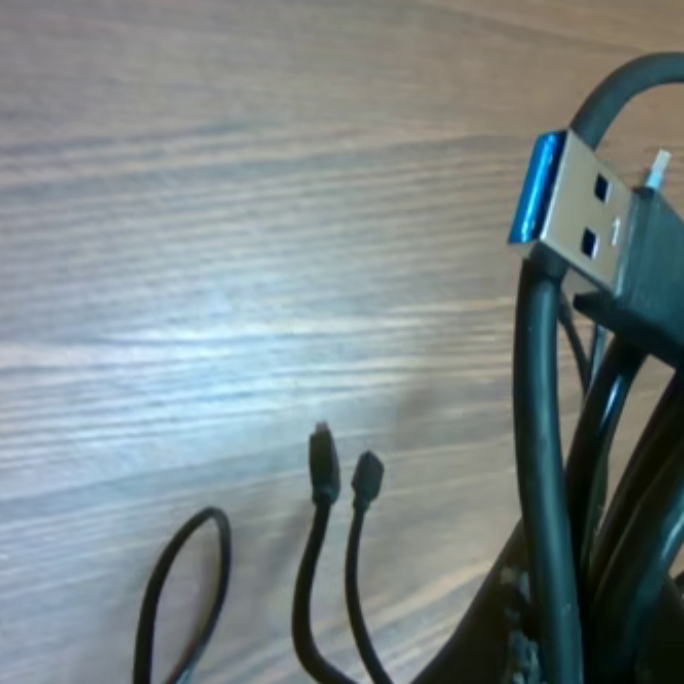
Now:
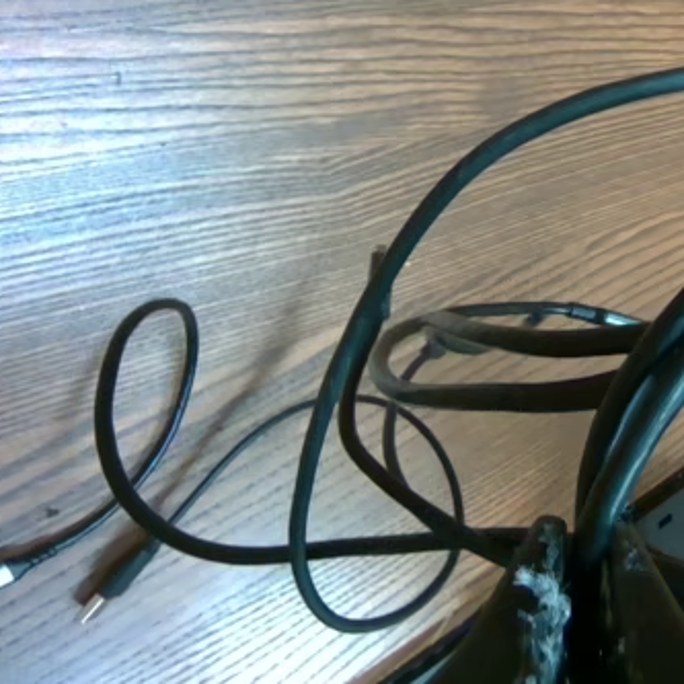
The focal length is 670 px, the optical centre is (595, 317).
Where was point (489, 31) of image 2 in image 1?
hidden
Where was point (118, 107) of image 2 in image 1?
[334, 370]
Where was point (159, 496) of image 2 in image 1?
out of view
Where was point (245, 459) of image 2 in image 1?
out of view
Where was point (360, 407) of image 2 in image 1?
hidden
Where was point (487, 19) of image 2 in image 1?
hidden
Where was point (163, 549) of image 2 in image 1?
out of view
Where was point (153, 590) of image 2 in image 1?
out of view
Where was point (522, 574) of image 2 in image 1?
on the gripper
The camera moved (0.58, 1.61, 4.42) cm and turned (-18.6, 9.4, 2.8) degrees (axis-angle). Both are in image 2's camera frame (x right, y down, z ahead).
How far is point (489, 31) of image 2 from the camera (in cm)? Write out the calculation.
Same point in image 1: hidden, so can't triangulate
Depth ≈ 43.0 cm
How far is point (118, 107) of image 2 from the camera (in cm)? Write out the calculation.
Same point in image 1: (334, 370)
Lens distortion: too large to triangulate
Depth ≈ 30.4 cm
